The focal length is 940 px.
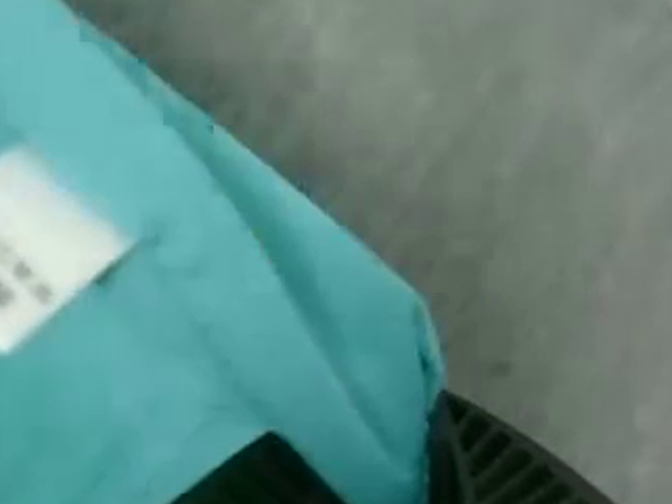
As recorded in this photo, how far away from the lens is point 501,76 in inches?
10.97

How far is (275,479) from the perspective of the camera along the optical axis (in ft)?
0.356

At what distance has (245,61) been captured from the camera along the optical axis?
0.798 feet

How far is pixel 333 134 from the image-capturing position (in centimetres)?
25.3

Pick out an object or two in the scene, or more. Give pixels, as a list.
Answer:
- small white tag (5, 247)

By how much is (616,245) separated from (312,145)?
0.111 metres

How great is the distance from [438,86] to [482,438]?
16.9cm

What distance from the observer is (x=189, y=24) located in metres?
0.238

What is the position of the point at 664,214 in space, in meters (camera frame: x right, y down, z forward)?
(0.111, -0.013, 0.308)

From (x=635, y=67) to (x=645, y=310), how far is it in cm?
8.2

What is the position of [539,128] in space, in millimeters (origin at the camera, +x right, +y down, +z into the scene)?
(62, -38, 284)

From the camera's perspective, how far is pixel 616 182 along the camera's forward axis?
0.977ft

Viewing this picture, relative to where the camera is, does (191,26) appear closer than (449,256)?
Yes

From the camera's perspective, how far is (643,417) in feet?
0.981

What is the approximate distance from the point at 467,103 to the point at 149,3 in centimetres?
9.2

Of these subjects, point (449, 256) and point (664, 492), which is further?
point (664, 492)

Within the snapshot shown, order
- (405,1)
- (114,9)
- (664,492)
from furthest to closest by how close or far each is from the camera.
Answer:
(664,492) > (405,1) > (114,9)

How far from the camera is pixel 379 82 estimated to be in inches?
10.23
